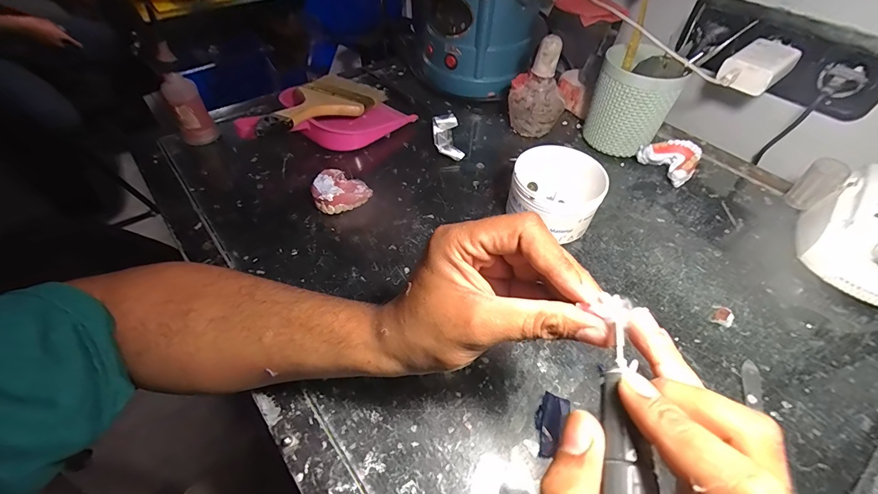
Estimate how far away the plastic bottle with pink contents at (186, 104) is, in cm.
46.4
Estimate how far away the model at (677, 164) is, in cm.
46.9
